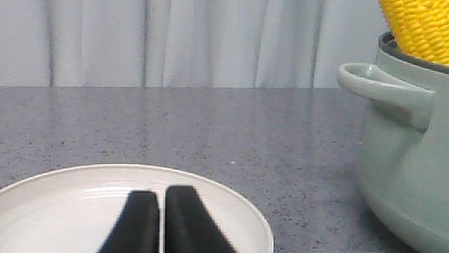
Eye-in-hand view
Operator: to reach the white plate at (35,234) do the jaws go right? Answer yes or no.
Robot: No
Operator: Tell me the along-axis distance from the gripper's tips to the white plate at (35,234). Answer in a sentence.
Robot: The approach-axis offset between the TCP and the white plate at (35,234) is 214 millimeters.
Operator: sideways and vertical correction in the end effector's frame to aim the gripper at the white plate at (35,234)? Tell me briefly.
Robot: Move the gripper 80 millimeters left and 163 millimeters down.
